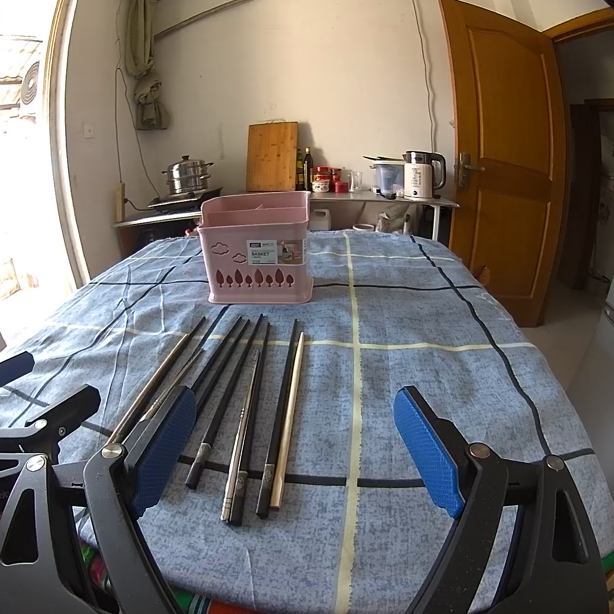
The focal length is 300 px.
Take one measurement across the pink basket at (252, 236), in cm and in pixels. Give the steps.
Physical span ≈ 14.1 cm
Opposite edges: (202, 252), (307, 246)
Span in pixels = √((307 − 202)² + (252 − 246)²) = 105 px
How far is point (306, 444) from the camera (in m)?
0.198
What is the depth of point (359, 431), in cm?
20.5
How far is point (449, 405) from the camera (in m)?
0.215
